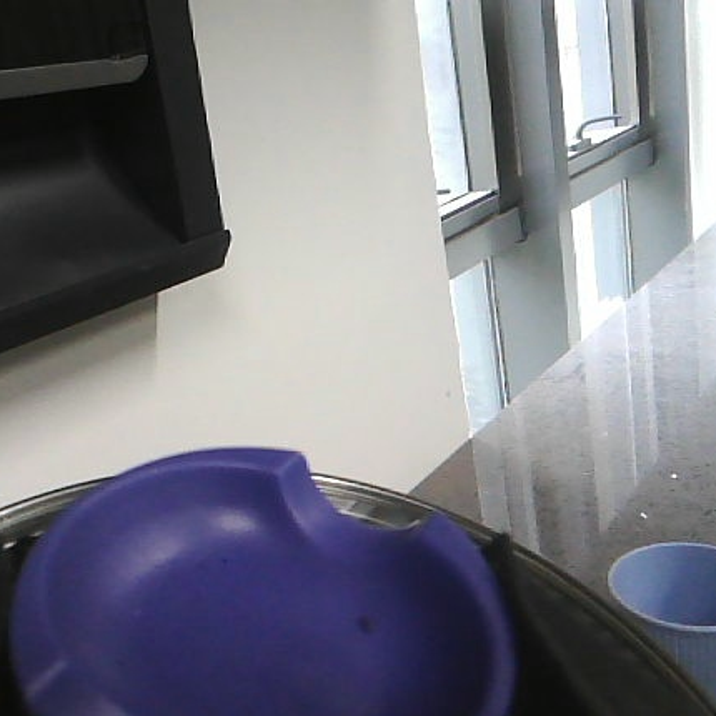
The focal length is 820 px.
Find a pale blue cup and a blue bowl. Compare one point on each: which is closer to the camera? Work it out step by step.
Pale blue cup: at (703, 600), depth ≈ 48.1 cm
Blue bowl: at (225, 640), depth ≈ 9.4 cm
Compare the depths: 9.4 < 48.1
Closer to the camera: blue bowl
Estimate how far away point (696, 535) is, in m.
0.671
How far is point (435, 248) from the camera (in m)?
0.819
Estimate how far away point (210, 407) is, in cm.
60.4
